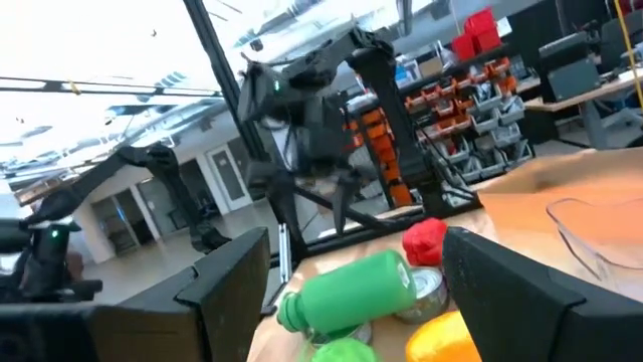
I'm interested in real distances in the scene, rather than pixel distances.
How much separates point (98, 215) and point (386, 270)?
520.2 cm

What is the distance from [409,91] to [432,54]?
0.252 meters

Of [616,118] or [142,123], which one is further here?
[142,123]

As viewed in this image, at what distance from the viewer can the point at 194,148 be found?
4.634m

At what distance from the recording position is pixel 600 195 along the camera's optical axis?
21.61 inches

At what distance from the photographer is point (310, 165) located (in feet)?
1.417

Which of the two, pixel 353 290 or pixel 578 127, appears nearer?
pixel 353 290

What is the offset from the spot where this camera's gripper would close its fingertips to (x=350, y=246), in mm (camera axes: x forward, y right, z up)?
(684, 55, -138)

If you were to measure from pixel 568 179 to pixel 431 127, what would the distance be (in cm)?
163.6

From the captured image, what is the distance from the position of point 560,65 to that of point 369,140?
4.325 feet

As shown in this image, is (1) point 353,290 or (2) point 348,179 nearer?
(1) point 353,290

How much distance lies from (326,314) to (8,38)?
149.56 inches

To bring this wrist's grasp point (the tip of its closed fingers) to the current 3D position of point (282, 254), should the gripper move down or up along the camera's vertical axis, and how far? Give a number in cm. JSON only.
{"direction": "down", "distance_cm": 15.5}

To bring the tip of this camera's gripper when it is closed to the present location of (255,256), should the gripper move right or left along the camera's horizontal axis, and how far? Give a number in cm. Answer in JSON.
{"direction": "left", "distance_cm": 2.9}

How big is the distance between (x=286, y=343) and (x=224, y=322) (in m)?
0.484

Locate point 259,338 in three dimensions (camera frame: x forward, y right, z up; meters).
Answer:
(0.547, -0.108, -0.263)

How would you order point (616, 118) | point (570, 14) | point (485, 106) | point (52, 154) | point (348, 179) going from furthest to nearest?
1. point (52, 154)
2. point (570, 14)
3. point (616, 118)
4. point (485, 106)
5. point (348, 179)

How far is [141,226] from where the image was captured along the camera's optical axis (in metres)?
4.544

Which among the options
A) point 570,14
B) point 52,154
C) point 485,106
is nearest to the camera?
point 485,106

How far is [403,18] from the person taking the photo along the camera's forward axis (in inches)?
165.30

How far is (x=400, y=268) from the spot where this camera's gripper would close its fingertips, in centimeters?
29.8

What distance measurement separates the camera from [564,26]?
3.342m

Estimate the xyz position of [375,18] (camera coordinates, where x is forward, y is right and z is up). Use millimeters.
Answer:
(4152, 669, 2106)

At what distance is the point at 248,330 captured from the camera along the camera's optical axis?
8.5cm

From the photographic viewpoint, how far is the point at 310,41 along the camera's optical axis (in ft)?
13.712

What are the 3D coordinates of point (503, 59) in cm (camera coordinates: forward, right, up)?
(190.3, 106.8, 72.5)

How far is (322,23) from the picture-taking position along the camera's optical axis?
4114mm
